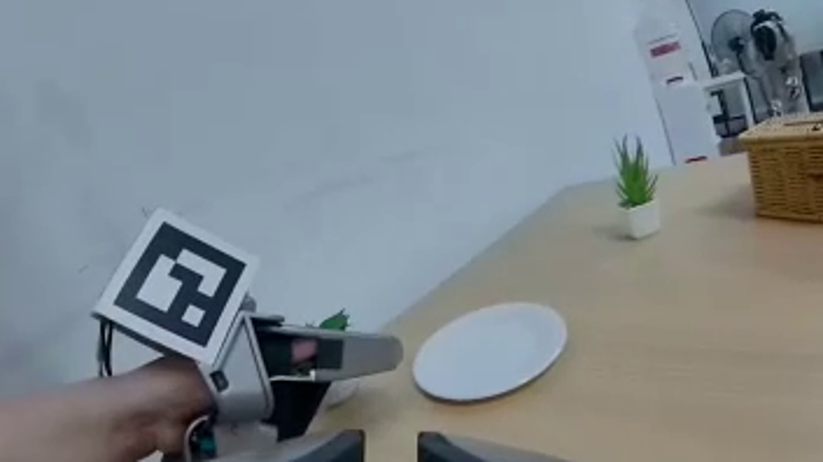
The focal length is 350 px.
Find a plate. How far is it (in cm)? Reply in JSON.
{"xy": [486, 353], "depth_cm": 33.5}
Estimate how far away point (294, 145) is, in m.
0.50
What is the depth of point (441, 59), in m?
0.70
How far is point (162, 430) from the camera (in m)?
0.16
